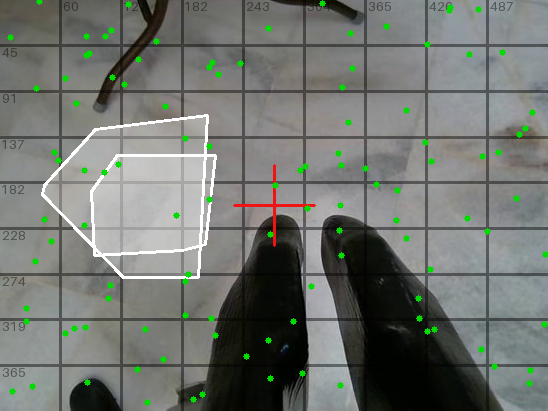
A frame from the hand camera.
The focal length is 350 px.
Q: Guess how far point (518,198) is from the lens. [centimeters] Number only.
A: 70.4
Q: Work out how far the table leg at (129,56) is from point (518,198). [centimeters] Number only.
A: 85.7
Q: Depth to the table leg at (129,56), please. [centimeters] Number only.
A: 72.2
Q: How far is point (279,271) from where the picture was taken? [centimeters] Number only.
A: 6.6
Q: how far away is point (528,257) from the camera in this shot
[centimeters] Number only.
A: 67.4
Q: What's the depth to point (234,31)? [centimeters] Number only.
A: 86.0
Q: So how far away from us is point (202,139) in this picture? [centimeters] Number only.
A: 78.0
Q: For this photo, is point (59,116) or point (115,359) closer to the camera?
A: point (115,359)
